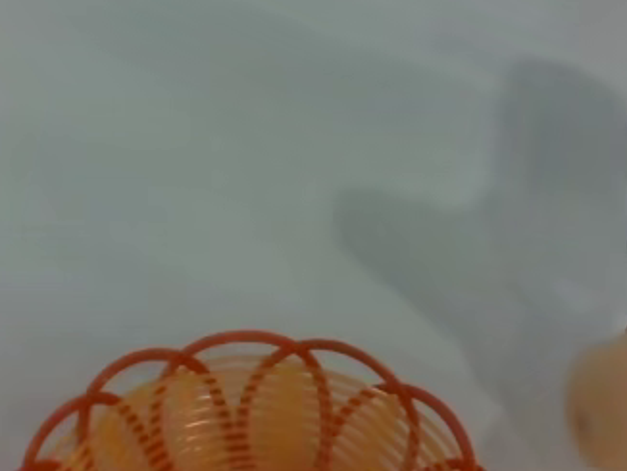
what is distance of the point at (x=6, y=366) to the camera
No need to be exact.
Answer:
0.39 meters
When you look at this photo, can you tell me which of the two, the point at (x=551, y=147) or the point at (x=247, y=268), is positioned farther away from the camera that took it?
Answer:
the point at (x=551, y=147)
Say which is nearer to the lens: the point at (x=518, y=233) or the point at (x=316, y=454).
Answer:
the point at (x=316, y=454)
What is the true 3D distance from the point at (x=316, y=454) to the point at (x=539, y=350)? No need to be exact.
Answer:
0.13 meters
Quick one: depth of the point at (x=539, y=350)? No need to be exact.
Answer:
0.47 meters
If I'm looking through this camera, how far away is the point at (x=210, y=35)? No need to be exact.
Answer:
0.58 meters
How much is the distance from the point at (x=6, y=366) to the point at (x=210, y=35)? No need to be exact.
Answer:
0.25 meters
